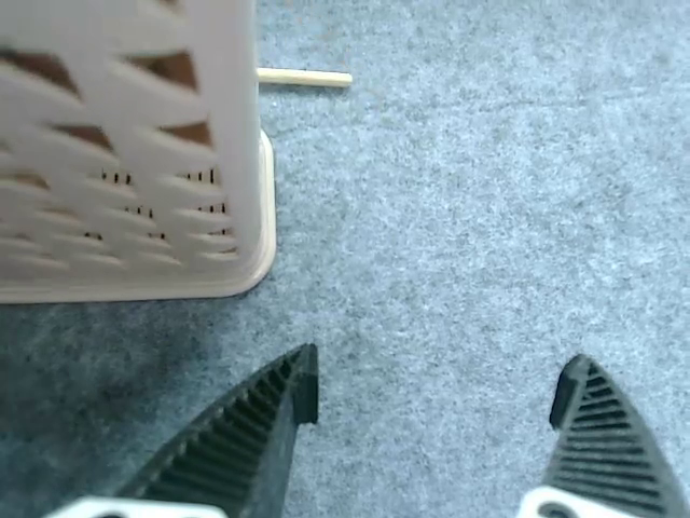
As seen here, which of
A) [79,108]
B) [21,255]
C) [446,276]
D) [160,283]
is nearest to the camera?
[79,108]

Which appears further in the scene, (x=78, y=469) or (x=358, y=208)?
(x=358, y=208)

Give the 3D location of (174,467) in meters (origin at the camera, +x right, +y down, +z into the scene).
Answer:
(-0.028, 0.032, 0.075)

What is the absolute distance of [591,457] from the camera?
0.283 ft

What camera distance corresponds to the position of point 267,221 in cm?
17.5

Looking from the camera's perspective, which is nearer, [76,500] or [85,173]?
[85,173]

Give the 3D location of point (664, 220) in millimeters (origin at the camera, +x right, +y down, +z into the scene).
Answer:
(134, -17, 213)

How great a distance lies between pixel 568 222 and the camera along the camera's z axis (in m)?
0.203

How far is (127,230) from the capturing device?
124mm

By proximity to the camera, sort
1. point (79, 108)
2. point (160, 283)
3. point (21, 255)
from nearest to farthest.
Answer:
point (79, 108) → point (21, 255) → point (160, 283)

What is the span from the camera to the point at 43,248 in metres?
0.130

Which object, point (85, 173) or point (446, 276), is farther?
point (446, 276)

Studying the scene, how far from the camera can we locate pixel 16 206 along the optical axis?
0.354ft

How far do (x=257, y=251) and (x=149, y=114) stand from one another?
7.9 cm

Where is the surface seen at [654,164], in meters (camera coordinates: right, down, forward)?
(0.137, -0.043, 0.224)

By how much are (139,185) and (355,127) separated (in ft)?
0.381

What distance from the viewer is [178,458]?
0.076m

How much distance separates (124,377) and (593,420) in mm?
132

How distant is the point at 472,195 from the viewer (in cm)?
20.0

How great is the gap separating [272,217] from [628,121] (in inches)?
6.90

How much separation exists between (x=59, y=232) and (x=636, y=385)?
196 millimetres

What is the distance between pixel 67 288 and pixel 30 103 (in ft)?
0.304

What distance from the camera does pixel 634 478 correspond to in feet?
0.264
